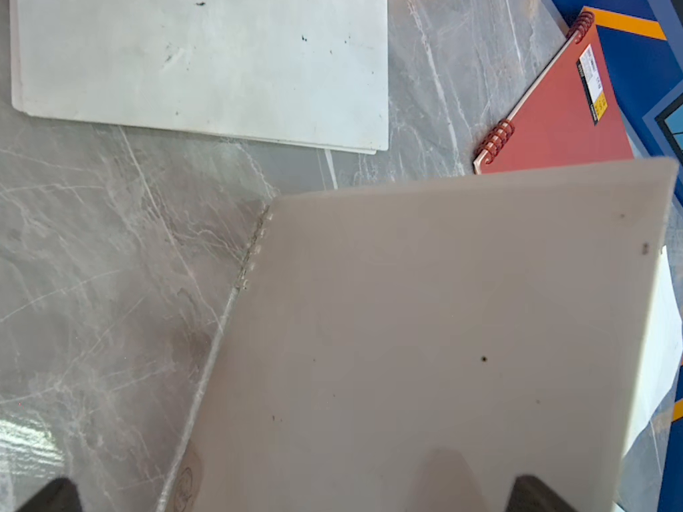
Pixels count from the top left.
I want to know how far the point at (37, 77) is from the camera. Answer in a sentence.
In this image, the depth of the point at (37, 77) is roughly 17.8 cm.
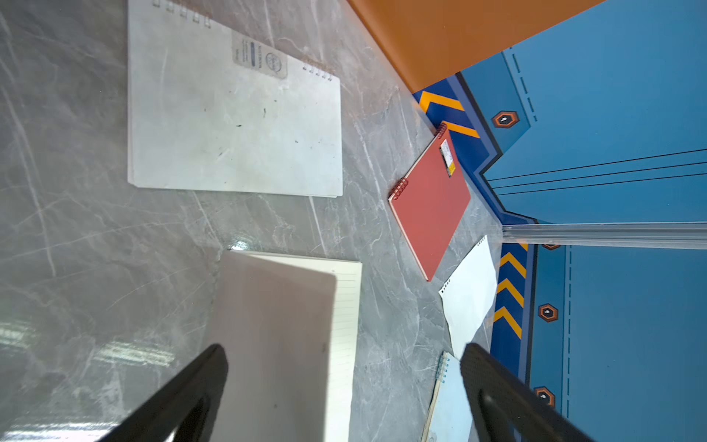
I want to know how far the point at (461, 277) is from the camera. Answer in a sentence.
In this image, the depth of the point at (461, 277) is roughly 56.3 cm.
